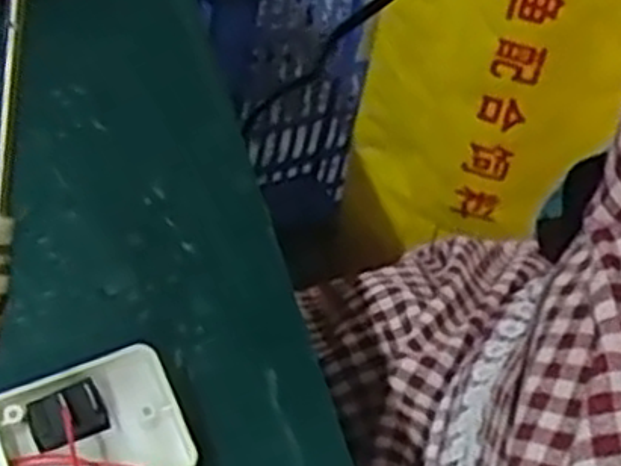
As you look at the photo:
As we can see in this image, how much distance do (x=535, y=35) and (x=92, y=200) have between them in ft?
1.582

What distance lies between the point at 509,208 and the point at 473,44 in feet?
0.483

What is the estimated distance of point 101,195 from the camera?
13.41 inches

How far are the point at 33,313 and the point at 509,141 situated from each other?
0.566m

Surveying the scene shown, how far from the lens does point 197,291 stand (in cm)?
32.0

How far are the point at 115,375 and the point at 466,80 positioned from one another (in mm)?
554

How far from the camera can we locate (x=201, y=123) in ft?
1.218

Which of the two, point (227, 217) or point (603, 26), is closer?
point (227, 217)

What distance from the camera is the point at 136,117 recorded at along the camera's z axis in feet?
1.209

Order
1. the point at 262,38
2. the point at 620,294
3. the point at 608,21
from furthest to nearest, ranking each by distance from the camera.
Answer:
the point at 262,38, the point at 608,21, the point at 620,294

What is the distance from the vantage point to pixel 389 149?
885 millimetres

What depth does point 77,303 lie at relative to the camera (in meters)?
0.310

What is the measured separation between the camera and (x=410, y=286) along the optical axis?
0.497 m

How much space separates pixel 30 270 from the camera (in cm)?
31.7

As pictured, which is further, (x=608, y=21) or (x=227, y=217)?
(x=608, y=21)

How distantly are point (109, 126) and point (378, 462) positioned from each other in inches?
6.59

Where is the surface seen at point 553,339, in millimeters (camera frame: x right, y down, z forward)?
(72, 32, 321)

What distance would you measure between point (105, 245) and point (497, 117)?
524mm

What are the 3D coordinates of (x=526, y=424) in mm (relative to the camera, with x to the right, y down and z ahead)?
(62, 55, 308)

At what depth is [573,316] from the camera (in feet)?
1.056

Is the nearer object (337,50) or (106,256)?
(106,256)

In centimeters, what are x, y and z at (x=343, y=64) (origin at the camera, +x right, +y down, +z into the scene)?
(3.4, -17.4, 109.9)

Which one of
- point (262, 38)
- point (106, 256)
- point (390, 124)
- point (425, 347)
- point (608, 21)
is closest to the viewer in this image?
point (106, 256)
